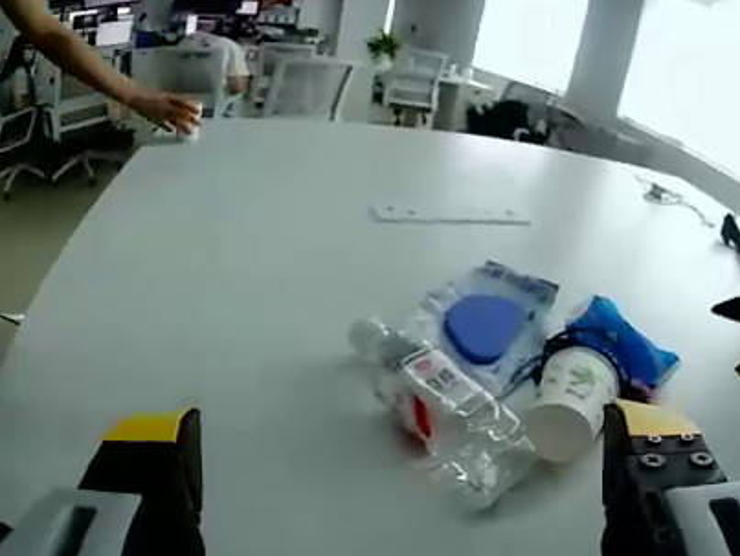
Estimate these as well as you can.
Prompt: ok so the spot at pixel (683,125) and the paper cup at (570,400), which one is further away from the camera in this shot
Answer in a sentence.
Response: Seen from the camera, of the spot at pixel (683,125) and the paper cup at (570,400) the further one is the spot at pixel (683,125).

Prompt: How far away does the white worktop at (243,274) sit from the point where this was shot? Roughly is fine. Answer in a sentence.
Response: From the viewpoint of this photo, the white worktop at (243,274) is 417 millimeters away.

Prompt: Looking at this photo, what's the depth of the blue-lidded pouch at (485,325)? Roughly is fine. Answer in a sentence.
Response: Measured from the camera, the blue-lidded pouch at (485,325) is 382 millimeters away.

